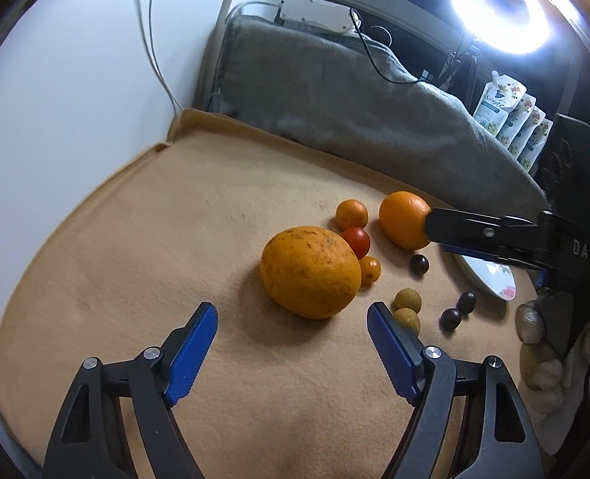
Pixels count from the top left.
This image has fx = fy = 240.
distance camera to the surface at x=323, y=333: 16 centimetres.
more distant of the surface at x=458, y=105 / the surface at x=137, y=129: The surface at x=458, y=105.
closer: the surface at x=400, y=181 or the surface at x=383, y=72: The surface at x=383, y=72.
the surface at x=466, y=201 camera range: 36 centimetres.
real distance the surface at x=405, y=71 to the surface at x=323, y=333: 37 centimetres.
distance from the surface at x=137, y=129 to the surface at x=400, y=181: 38 centimetres.
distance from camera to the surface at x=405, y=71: 26 centimetres.
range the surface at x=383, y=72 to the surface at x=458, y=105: 15 centimetres.
